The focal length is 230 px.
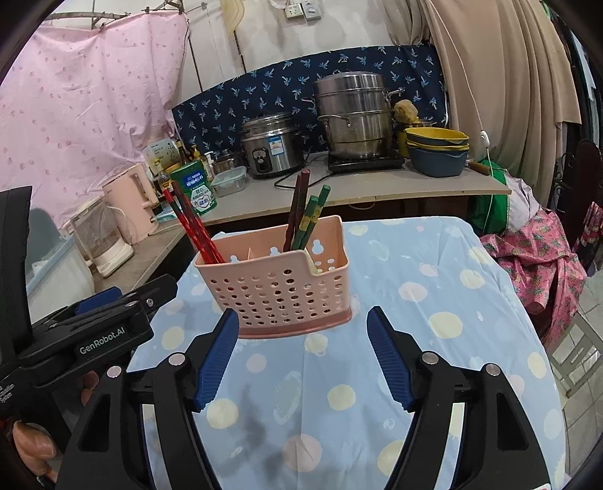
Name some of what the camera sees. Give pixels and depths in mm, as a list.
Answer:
- pink perforated utensil caddy (279,287): 279 mm
- light blue dotted cloth (433,287): 346 mm

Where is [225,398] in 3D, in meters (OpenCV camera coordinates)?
(-0.105, 0.196, 0.259)

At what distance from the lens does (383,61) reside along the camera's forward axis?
77.9 centimetres

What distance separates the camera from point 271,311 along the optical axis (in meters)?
0.303

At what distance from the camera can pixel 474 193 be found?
1.817 ft

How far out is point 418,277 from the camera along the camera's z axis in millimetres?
373

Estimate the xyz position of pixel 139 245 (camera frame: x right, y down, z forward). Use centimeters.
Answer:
(-54.1, -2.7, 63.6)

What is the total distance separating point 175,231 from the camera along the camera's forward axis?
0.646 m

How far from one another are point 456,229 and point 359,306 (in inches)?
12.73

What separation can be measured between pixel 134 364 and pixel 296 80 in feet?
3.977

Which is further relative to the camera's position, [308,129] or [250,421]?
[308,129]

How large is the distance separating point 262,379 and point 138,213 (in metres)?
0.682

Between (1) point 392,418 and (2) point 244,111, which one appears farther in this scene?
(2) point 244,111

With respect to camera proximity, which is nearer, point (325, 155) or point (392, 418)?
point (392, 418)

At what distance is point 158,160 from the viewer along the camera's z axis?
86.0 centimetres

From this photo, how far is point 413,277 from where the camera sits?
0.375 m

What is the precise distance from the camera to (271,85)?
919mm

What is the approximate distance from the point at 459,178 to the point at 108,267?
1147 mm
